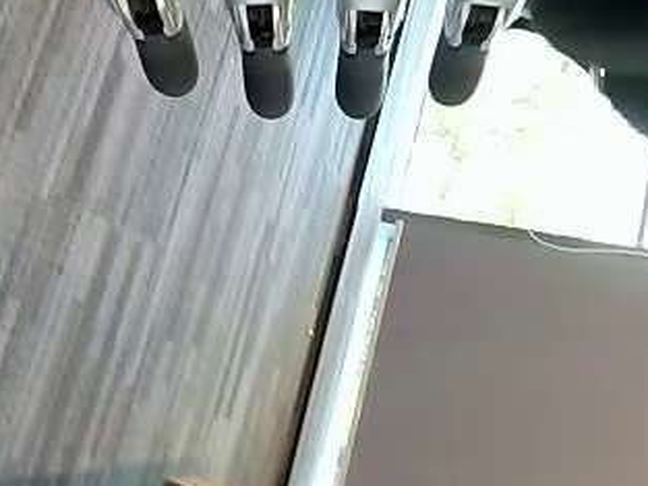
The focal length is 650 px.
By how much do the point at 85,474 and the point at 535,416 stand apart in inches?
40.17

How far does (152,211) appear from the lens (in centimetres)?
109.1

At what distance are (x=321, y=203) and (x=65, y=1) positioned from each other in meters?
0.897

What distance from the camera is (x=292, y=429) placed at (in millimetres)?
1744

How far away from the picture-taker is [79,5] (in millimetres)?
891

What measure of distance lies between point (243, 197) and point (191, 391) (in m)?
0.400

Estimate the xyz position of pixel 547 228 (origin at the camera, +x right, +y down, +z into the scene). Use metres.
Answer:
(0.646, -0.042, 1.834)

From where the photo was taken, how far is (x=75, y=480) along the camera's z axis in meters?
1.041

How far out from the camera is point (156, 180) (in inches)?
42.91

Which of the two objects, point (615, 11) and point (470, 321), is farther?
point (470, 321)

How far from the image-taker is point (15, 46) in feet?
2.676

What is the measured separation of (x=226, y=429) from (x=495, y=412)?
25.92 inches

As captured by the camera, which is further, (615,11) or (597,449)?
(597,449)

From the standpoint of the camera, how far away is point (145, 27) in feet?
0.487

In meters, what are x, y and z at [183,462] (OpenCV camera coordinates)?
(-0.278, 0.436, 1.303)

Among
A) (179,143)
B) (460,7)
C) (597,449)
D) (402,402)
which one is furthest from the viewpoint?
(402,402)

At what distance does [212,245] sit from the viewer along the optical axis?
1.266 meters
